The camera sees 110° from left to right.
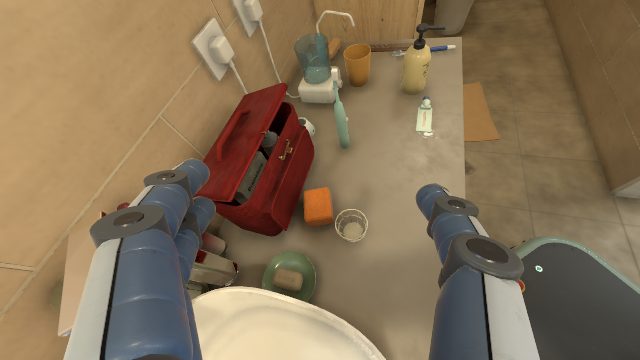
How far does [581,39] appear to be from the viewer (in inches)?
54.44

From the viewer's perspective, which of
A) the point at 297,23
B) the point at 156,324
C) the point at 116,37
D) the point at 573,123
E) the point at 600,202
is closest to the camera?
the point at 156,324

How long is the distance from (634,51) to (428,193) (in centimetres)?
177.8

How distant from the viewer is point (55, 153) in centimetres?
26.8

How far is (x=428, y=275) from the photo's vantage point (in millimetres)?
416

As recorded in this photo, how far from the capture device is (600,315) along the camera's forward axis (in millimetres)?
676

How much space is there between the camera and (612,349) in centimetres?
63.7

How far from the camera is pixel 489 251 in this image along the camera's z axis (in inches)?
2.97

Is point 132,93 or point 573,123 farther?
point 573,123

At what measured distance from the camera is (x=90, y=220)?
25.3cm

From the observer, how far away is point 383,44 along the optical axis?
789mm

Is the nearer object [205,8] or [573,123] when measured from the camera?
[205,8]

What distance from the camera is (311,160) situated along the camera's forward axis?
0.574 meters

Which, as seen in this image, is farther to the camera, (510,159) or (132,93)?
(510,159)

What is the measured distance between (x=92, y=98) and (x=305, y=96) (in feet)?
1.611

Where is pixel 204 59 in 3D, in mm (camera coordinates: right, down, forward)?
(-223, -233, 438)

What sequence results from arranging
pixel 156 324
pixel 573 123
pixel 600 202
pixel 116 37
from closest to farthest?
pixel 156 324, pixel 116 37, pixel 600 202, pixel 573 123

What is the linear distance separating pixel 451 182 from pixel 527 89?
1531mm

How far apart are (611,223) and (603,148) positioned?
0.393 metres

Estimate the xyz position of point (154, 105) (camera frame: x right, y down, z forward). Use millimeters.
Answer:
(-269, -121, 368)

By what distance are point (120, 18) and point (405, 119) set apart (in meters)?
0.588

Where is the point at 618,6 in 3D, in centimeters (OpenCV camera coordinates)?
(153.4, -89.1, 116.2)

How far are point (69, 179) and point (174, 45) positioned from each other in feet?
0.850
